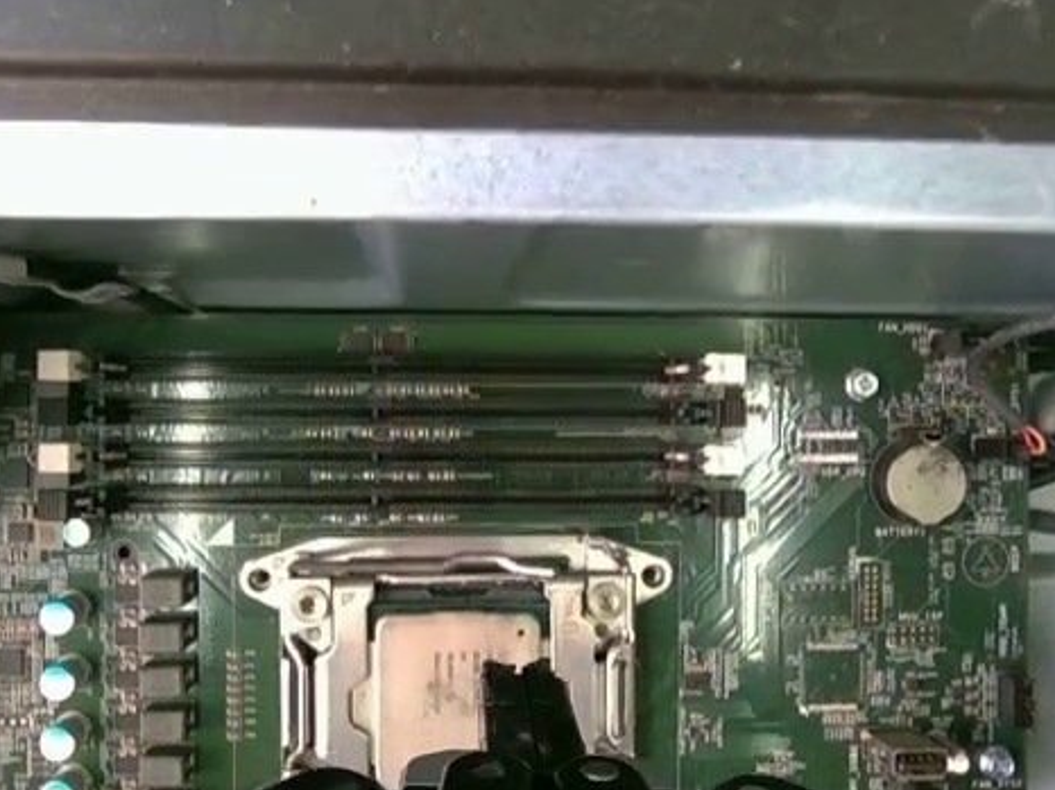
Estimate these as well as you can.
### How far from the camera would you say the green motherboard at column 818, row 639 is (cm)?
Approximately 22.3 cm.

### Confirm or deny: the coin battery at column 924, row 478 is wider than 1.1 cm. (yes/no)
Yes.

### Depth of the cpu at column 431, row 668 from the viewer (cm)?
Approximately 21.0 cm.

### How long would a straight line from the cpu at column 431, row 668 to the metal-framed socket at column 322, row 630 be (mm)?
Approximately 27 mm.

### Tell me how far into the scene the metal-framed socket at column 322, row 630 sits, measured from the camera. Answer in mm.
Approximately 213 mm.

